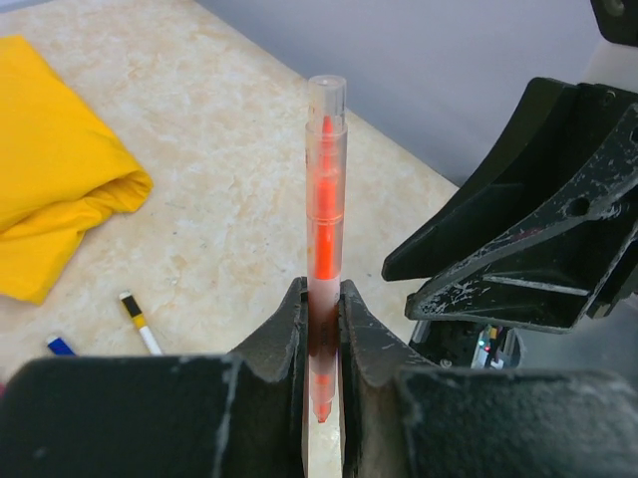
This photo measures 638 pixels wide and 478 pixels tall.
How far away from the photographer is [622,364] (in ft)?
1.973

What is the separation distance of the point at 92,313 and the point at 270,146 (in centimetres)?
32.8

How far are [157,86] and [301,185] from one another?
25.6 cm

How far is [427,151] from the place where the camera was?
0.741m

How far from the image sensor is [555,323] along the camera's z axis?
184 millimetres

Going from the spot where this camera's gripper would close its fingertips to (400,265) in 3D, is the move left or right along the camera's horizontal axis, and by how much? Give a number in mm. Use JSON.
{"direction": "right", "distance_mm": 37}

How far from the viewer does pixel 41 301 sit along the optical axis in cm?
35.6

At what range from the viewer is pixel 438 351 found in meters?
0.481

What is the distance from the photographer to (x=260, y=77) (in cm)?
66.0

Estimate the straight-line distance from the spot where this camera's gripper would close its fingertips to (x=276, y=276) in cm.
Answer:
32.5

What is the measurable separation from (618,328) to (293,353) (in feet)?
2.507

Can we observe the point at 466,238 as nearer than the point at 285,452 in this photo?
No

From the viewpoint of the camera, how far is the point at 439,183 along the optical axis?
0.682 meters

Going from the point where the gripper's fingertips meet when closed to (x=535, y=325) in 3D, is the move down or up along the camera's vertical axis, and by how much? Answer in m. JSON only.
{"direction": "down", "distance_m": 0.022}

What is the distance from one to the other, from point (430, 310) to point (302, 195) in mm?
397

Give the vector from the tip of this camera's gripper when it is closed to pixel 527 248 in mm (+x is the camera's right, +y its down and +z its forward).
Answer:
(88, -15, 20)

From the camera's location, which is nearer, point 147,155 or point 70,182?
point 70,182

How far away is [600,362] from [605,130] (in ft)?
1.875

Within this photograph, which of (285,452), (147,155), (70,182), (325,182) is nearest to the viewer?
(285,452)

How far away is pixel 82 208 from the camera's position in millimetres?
386

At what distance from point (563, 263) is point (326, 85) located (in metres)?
0.153

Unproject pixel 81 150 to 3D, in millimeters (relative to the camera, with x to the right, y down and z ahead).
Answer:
(-248, -91, 394)

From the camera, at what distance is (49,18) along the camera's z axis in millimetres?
556

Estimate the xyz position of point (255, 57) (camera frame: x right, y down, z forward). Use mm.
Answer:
(-122, -324, 688)

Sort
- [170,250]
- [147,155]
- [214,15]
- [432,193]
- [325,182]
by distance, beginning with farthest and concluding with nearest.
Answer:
[214,15] > [432,193] > [147,155] > [170,250] > [325,182]

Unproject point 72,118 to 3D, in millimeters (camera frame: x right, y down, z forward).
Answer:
(-266, -129, 407)

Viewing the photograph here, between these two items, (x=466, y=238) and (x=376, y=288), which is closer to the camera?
(x=466, y=238)
